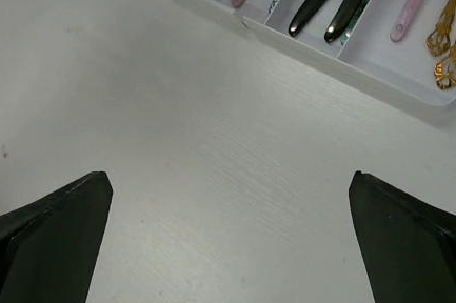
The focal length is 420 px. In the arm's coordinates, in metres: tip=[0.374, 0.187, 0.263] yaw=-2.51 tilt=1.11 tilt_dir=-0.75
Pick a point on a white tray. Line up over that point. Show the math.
White tray: pixel (391, 72)
Going straight down, the gripper lands at: (328, 204)
Error right in the image ~ 0.065 m
Error up in the image ~ 0.119 m
Image right, in the arm's axes = (cos(yaw), sin(yaw)) = (cos(-2.51), sin(-2.51)) = (-0.807, -0.590)
Image up, in the arm's axes = (-sin(yaw), cos(yaw)) = (0.590, -0.807)
Move = error right * image right + error up * image up = 0.065 * (-0.807, -0.590) + 0.119 * (0.590, -0.807) = (0.018, -0.134) m
Goal = tip + move = (0.374, 0.187) + (0.018, -0.134) = (0.392, 0.053) m
Distance to move = sqrt(0.018**2 + (-0.134)**2) = 0.135 m
Already lined up (within 0.02 m)? 0.135 >= 0.02, so no
